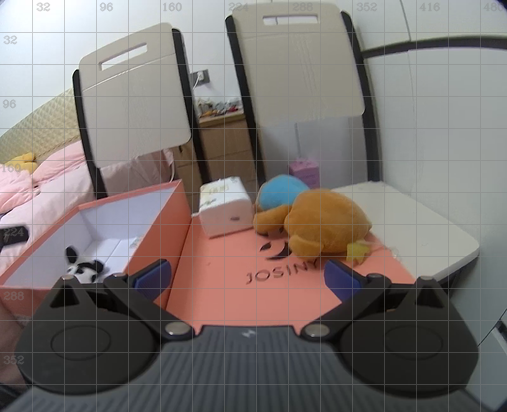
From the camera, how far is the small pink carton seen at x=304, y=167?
I'd estimate 1.217 m.
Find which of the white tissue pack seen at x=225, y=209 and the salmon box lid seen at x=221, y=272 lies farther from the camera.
That's the white tissue pack.
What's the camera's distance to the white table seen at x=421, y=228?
Somewhere near 0.348 m.
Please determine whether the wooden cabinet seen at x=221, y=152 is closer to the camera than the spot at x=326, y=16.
no
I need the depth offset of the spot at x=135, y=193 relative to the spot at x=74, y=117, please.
Approximately -0.637 m.
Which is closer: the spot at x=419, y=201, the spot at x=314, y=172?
Should be the spot at x=419, y=201.
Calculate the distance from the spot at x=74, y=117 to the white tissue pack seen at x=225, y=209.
I get 1.402 m.
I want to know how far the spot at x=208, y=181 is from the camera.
The depth is 0.570 m.
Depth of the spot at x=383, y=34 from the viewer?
The spot at x=383, y=34 sits about 0.375 m away.
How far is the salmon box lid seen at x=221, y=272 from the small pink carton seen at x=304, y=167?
Close to 1.004 m.
